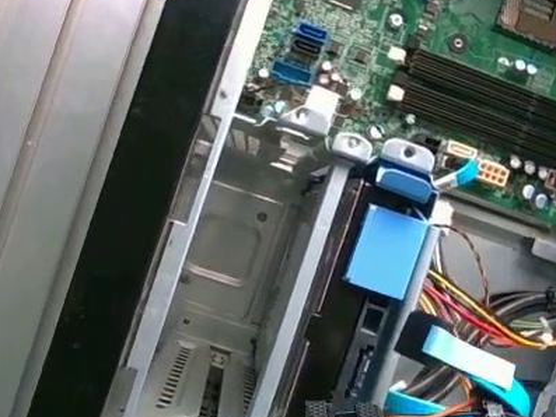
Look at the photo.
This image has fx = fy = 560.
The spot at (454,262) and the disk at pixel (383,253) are 173 mm apart.
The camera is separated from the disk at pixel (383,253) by 174 mm.
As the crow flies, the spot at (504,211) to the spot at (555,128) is 56 mm.
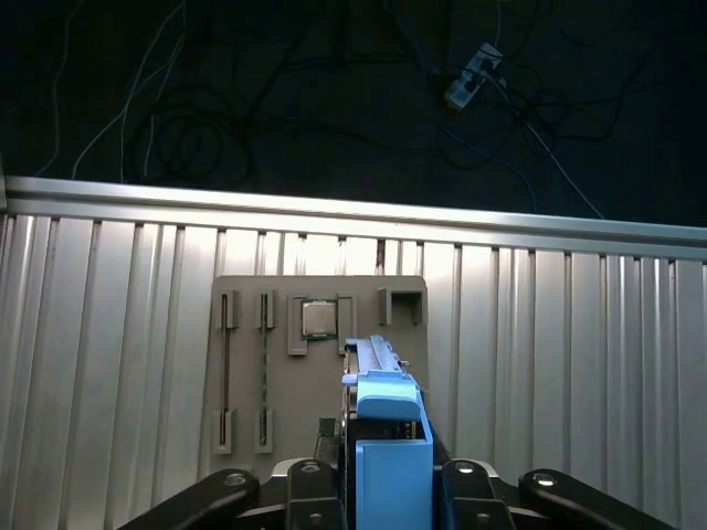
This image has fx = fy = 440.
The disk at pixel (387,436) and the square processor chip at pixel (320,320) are 300 mm apart.
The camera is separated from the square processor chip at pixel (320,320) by 416 mm.
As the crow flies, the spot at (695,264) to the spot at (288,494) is 547 mm.
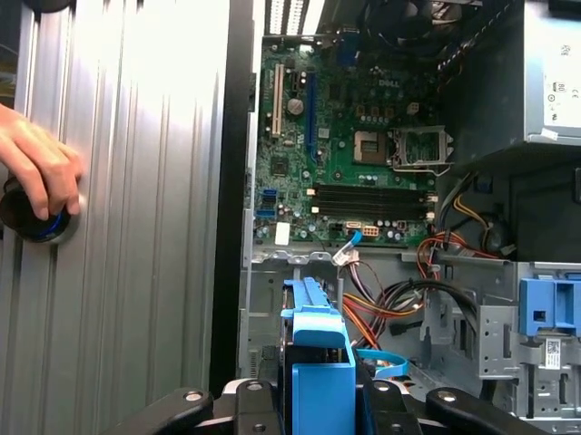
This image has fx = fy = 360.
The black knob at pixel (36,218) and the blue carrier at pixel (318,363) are 386 mm apart.
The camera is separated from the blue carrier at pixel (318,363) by 119 mm.
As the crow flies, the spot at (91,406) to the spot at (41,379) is 65 mm.
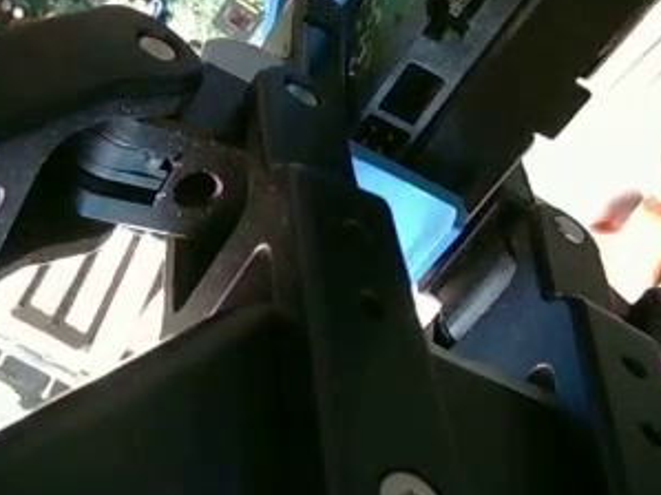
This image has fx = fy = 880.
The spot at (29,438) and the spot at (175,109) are 52 mm apart.
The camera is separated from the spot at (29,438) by 66 mm.
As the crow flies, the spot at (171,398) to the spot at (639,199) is 477 mm.
